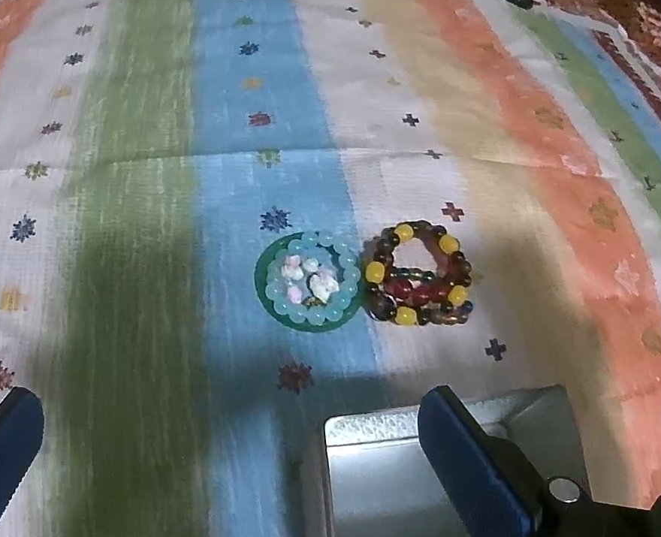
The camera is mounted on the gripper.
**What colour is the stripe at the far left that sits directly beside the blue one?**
Green

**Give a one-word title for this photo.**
Bracelets

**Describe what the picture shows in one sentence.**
Two beaded bracelets lie side by side on a striped, patterned cloth, with a metal tin and the dark jaws of a gripper at the bottom of the view.

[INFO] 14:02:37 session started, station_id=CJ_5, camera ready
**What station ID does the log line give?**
CJ_5

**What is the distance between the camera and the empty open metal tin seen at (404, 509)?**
9.4 inches

